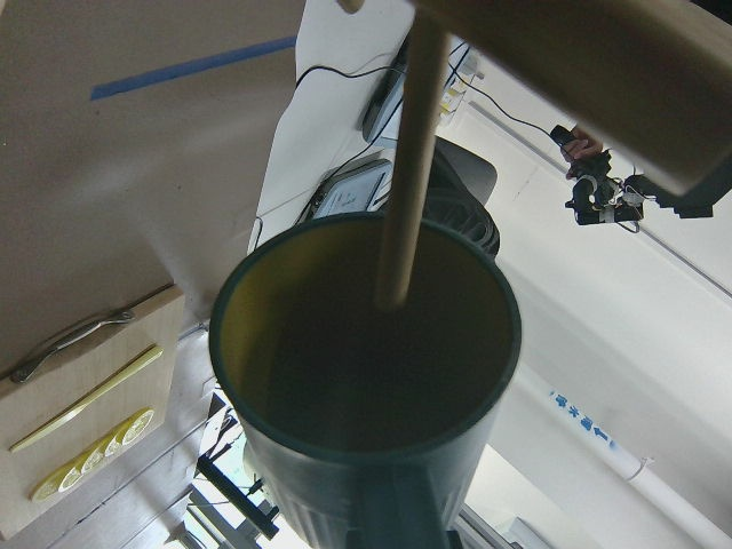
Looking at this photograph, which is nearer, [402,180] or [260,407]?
[402,180]

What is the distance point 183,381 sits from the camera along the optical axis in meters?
0.810

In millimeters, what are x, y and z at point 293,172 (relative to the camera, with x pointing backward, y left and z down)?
(-864, 119, -171)

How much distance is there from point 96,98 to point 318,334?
273 millimetres

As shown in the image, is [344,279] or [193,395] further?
[193,395]

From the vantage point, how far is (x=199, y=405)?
94.9cm

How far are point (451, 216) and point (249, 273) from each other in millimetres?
1288

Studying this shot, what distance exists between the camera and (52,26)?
29.0 centimetres

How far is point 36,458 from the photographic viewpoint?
1.880 ft

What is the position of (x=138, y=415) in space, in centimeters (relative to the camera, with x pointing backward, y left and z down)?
(-71.0, 30.4, 18.5)

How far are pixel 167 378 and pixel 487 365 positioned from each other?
2.124 ft

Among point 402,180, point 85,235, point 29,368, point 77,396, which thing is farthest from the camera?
point 77,396

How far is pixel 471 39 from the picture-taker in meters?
0.104

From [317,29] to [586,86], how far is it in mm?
633

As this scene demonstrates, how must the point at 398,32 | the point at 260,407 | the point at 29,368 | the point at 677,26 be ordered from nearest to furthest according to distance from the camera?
1. the point at 677,26
2. the point at 260,407
3. the point at 29,368
4. the point at 398,32

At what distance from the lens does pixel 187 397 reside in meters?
0.871

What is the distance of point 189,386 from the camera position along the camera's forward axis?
84.4cm

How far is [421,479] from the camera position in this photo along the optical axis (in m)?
0.108

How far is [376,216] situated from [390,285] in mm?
20

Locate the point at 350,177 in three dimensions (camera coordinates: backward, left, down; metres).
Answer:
(-1.013, 0.030, -0.190)

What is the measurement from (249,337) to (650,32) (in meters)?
0.116

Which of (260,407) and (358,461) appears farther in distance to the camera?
(260,407)

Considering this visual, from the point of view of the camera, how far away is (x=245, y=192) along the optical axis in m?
0.577
